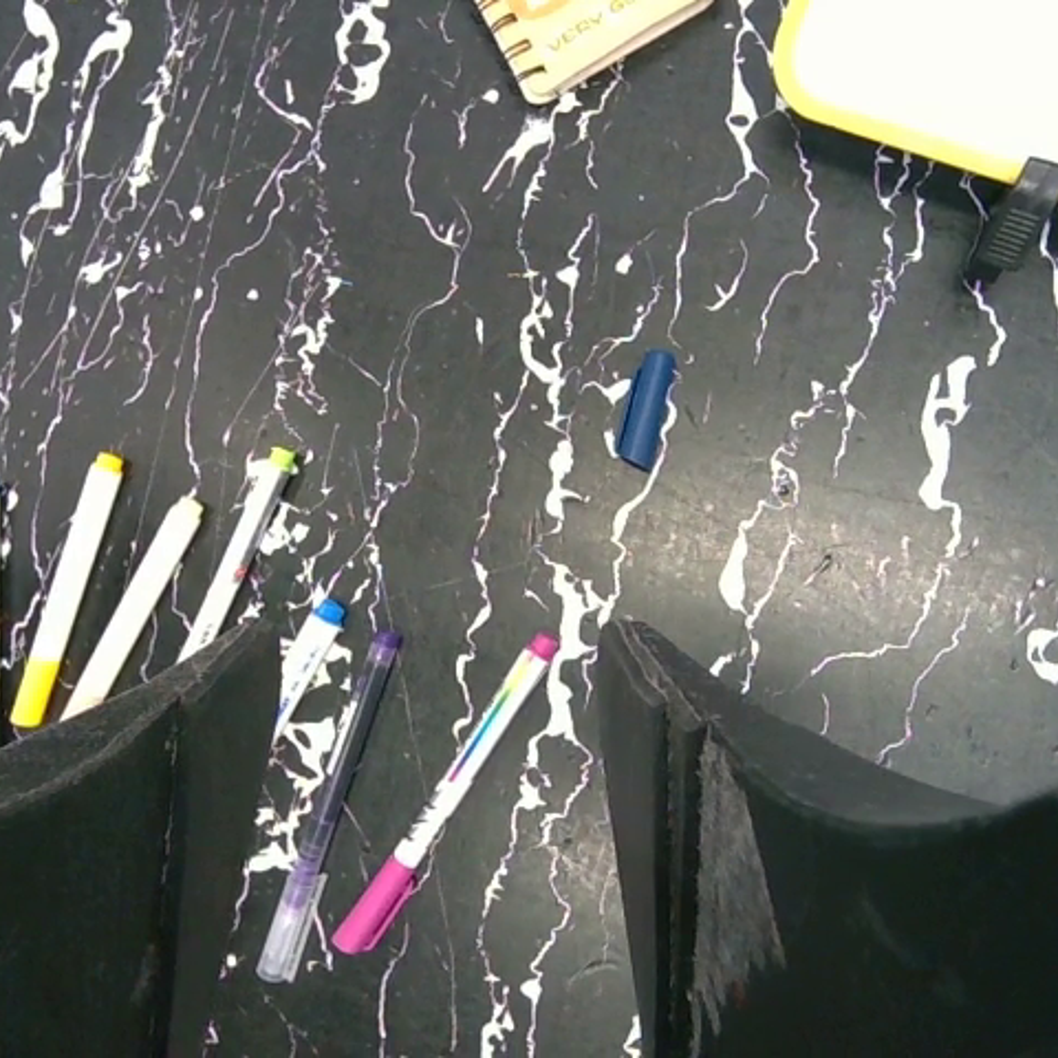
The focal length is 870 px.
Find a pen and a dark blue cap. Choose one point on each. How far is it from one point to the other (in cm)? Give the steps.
Pen: at (289, 931), depth ≈ 33.2 cm
Dark blue cap: at (646, 408), depth ≈ 30.6 cm
Gap in the image plane ≈ 23.7 cm
Depth gap = 33.2 - 30.6 = 2.6 cm
Distance = √(gap in the image plane² + depth gap²) = √(23.7² + 2.6²) = 23.8 cm
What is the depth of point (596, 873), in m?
0.308
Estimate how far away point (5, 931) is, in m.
0.060
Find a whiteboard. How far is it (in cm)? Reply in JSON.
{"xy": [979, 87], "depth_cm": 25.6}
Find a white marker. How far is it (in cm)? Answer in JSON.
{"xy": [157, 567], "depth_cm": 35.8}
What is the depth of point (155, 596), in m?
0.360
